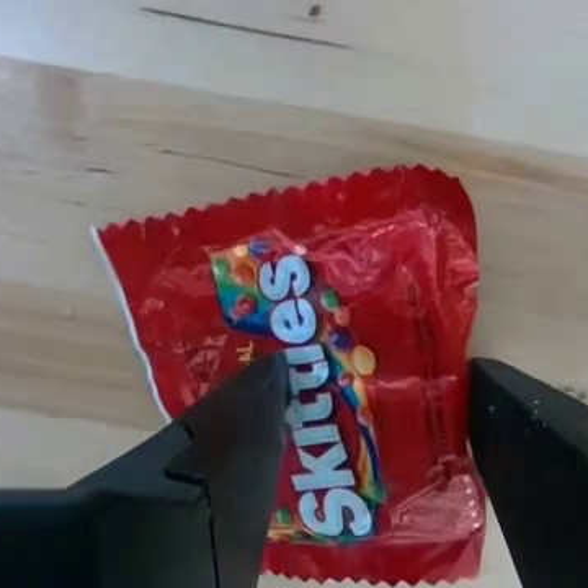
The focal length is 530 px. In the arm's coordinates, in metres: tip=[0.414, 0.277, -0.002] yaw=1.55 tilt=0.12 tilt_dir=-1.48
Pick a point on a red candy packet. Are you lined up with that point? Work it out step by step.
Red candy packet: pixel (358, 278)
Where the gripper would land: (390, 382)
Error right in the picture ≈ -0.006 m
Error up in the picture ≈ 0.025 m
Picture right, in the arm's axes = (cos(yaw), sin(yaw)) = (cos(1.55), sin(1.55)) = (0.021, 1.000)
Picture up, in the arm's axes = (-sin(yaw), cos(yaw)) = (-1.000, 0.021)
Move = error right · picture right + error up · picture up = -0.006 · (0.021, 1.000) + 0.025 · (-1.000, 0.021) = (-0.025, -0.005) m
Goal = tip + move = (0.414, 0.277) + (-0.025, -0.005) = (0.389, 0.272) m
Length of the move = √((-0.025)² + (-0.005)²) = 0.025 m
Lined up (within 0.02 m)? 0.025 ≥ 0.02, so no
